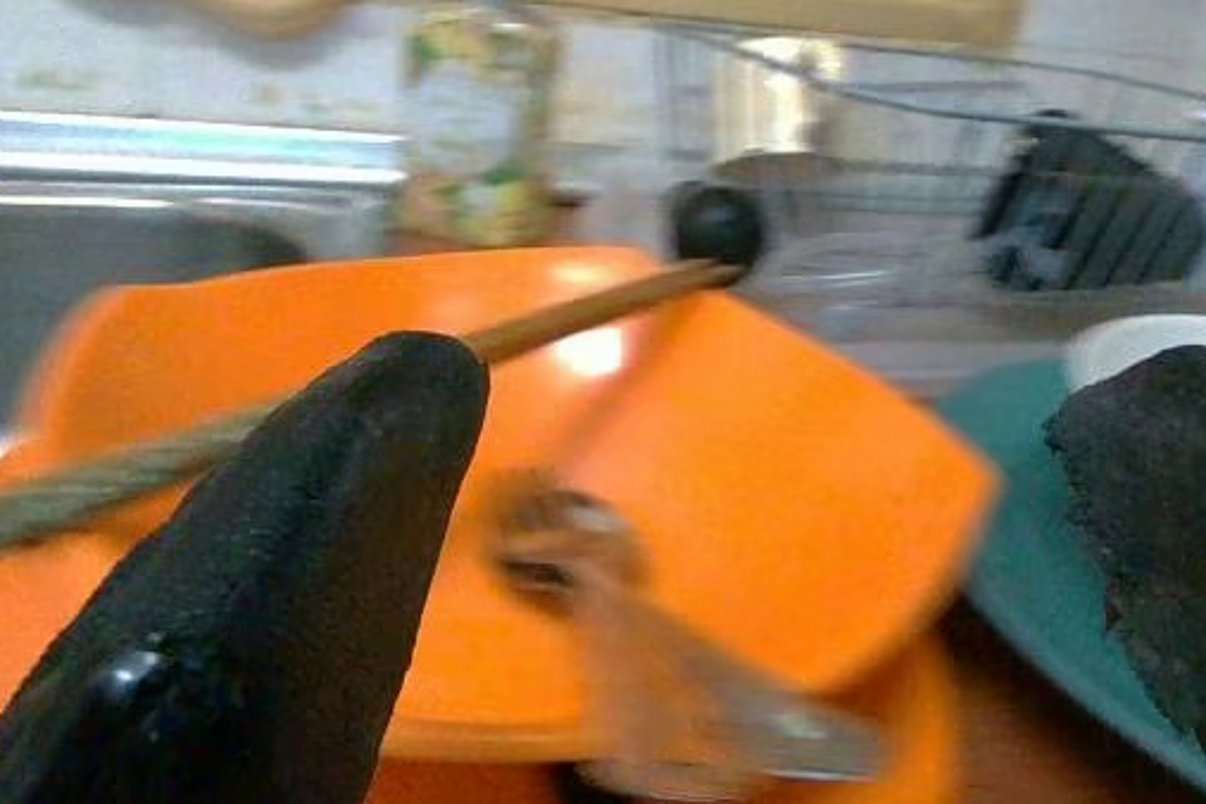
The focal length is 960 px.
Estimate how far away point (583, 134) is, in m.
0.644
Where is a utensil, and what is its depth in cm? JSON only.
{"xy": [695, 724], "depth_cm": 13.9}
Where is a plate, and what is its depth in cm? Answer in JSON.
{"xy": [1035, 576], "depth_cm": 26.4}
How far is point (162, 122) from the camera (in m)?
0.571
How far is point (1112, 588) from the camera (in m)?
0.089
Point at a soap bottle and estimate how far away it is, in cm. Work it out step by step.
Position in the image: (484, 58)
Opposite edges: (407, 72), (552, 77)
Size in the image = √((552 - 407)² + (77 - 72)²) = 145 px
Physical size ≈ 7.5 cm
Depth = focal length · physical size / size in the image = 960 · 7.5 / 145 = 49.7 cm
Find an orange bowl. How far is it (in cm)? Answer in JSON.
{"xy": [691, 407], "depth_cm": 28.7}
